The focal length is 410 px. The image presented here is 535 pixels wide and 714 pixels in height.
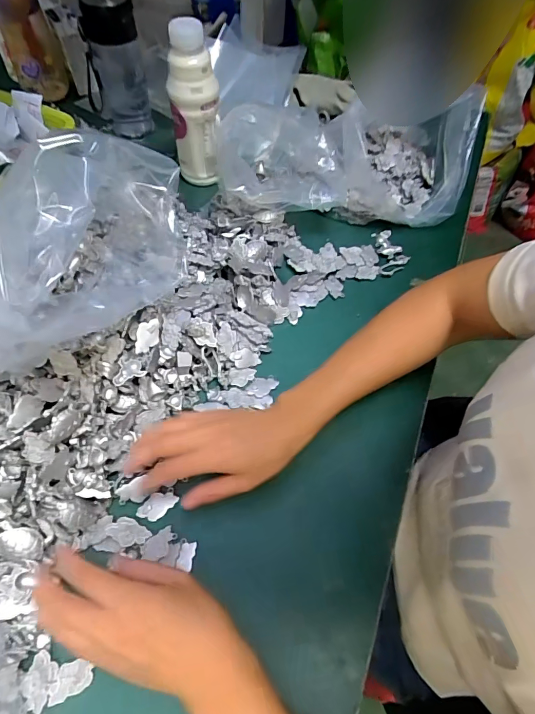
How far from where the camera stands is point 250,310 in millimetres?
486

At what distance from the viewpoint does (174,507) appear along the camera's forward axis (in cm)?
38.4

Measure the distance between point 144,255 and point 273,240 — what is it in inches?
7.13

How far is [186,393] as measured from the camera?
1.455 feet

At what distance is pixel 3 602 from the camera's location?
31.9cm

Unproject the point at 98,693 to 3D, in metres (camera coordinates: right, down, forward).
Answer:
(-0.128, 0.255, 0.312)

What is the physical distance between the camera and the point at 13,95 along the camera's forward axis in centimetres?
60.2

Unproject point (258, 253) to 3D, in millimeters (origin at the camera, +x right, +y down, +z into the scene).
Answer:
(-12, -135, 536)

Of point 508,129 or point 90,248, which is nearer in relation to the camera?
point 90,248

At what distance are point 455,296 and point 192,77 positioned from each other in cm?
42.0

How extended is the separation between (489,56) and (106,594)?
1795mm

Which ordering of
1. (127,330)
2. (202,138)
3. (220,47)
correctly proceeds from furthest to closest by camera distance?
(220,47), (202,138), (127,330)

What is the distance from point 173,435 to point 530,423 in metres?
0.266

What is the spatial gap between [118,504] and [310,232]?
422mm

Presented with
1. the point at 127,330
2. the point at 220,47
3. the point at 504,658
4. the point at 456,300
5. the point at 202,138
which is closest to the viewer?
the point at 504,658

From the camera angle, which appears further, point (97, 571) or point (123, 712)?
point (123, 712)

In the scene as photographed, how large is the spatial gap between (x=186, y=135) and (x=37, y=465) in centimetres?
47.2

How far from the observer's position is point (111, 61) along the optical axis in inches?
24.98

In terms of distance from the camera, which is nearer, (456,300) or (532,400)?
(532,400)

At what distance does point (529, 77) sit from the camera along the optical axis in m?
1.272

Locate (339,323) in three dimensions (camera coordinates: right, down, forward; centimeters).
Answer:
(8.9, -4.2, 51.1)

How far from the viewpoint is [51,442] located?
0.356m

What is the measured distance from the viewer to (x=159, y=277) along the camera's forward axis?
1.535ft
